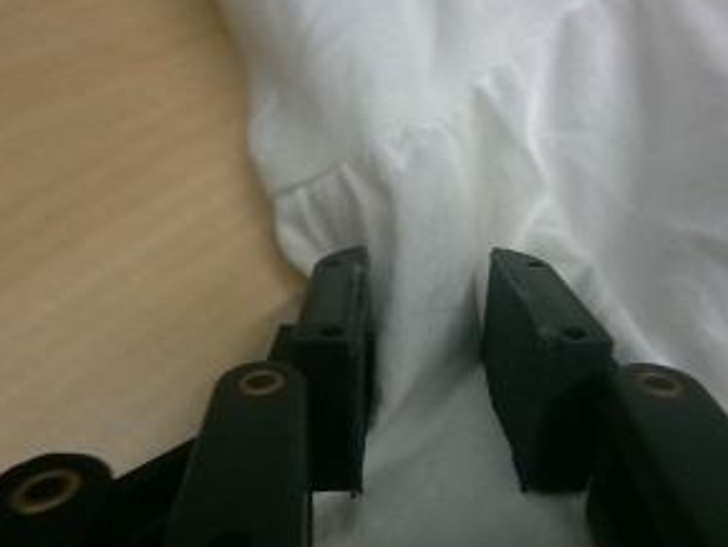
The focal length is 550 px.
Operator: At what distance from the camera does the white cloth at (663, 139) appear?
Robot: 14.7 centimetres.
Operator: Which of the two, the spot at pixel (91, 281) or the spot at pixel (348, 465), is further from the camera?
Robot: The spot at pixel (91, 281).
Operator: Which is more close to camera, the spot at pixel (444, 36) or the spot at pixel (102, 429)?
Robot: The spot at pixel (102, 429).
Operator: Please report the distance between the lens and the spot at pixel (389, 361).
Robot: 9.3 centimetres.
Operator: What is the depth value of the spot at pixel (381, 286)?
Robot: 10.1 centimetres.
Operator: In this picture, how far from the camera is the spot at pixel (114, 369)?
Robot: 11.4 centimetres.
